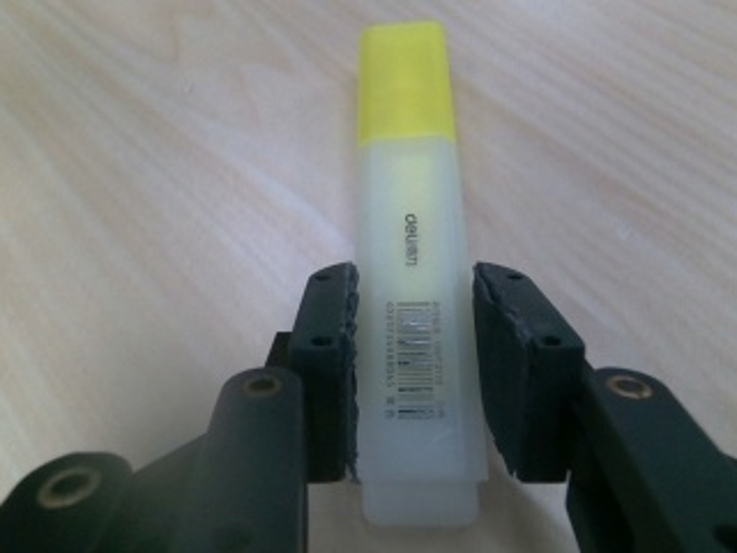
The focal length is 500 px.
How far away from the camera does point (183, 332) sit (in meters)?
0.119

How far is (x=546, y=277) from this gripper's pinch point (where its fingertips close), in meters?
0.035

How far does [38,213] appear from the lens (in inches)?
5.40

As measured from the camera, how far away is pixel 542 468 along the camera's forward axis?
76 millimetres

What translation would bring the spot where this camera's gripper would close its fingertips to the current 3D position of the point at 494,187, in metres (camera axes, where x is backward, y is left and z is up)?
(-0.019, -0.024, 0.030)

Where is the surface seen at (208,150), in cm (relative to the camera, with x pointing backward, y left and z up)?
(-14.3, 4.6, 3.6)

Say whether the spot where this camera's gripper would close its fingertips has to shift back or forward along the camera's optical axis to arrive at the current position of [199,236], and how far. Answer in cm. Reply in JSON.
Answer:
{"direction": "forward", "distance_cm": 1.8}

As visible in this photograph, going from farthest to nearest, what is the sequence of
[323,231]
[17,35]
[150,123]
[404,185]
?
1. [17,35]
2. [150,123]
3. [323,231]
4. [404,185]

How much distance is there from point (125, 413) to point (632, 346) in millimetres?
114

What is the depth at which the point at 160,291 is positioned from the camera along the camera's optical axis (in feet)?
0.408

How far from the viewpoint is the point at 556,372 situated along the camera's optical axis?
0.070 meters

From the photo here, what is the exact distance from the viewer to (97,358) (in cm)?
11.8

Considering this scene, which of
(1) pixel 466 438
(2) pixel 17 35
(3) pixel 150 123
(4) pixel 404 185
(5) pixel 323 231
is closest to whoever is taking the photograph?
(1) pixel 466 438

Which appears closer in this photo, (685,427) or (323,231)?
(685,427)

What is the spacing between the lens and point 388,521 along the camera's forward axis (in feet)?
0.267

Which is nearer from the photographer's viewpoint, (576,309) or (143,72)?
(576,309)

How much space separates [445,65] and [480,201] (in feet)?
0.119

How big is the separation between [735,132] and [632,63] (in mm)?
35

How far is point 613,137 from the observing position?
0.136 m

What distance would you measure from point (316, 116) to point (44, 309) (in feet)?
0.289

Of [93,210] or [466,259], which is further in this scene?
[93,210]

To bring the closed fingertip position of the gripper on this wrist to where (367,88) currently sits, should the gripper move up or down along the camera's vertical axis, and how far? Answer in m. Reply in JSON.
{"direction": "up", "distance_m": 0.054}

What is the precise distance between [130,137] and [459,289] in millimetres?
111

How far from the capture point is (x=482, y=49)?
15.3 centimetres

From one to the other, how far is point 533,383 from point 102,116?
14.7cm

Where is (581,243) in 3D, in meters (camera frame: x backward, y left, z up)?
(-0.123, -0.052, 0.008)

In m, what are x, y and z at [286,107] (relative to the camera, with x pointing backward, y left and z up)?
(-0.148, 0.024, 0.050)
